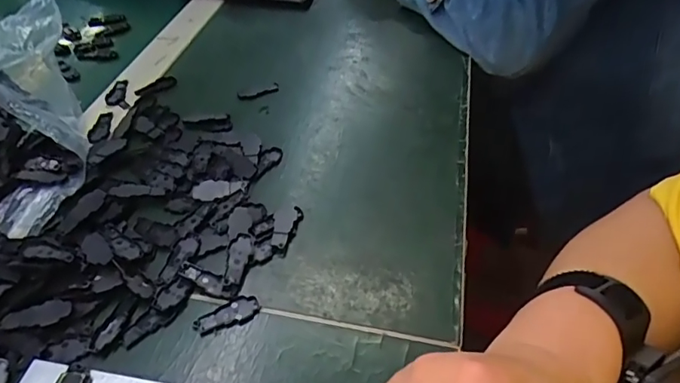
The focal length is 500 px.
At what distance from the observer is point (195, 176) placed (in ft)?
1.264

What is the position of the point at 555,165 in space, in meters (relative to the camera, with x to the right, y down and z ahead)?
(0.300, -0.036, 0.696)

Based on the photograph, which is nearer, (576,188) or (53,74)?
(53,74)

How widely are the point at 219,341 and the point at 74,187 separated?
0.167m

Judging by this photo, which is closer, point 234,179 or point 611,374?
point 611,374

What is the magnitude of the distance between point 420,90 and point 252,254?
0.245m

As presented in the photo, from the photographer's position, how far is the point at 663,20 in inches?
21.48

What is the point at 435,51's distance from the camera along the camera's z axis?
0.533 metres

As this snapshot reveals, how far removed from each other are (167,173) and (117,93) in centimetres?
14.2

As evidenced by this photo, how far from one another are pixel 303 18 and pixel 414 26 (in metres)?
0.131

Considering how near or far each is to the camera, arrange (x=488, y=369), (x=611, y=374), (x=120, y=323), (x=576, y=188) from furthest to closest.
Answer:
(x=576, y=188) → (x=120, y=323) → (x=611, y=374) → (x=488, y=369)

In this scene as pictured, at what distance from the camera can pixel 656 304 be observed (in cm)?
30.1

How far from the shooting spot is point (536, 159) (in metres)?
0.684

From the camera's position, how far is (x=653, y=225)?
12.24 inches

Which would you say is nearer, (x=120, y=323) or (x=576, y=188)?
(x=120, y=323)

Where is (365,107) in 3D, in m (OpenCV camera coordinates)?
(0.023, -0.077, 0.457)

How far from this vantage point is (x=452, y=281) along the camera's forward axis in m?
0.320

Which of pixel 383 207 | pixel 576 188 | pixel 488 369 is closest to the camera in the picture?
pixel 488 369

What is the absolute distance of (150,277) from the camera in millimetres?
318

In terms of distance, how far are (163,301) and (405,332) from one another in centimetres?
14.7

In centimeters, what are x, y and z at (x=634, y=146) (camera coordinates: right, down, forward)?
(40.9, -6.2, 69.3)

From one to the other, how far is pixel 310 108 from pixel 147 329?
0.240m

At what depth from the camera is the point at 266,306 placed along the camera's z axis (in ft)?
1.010
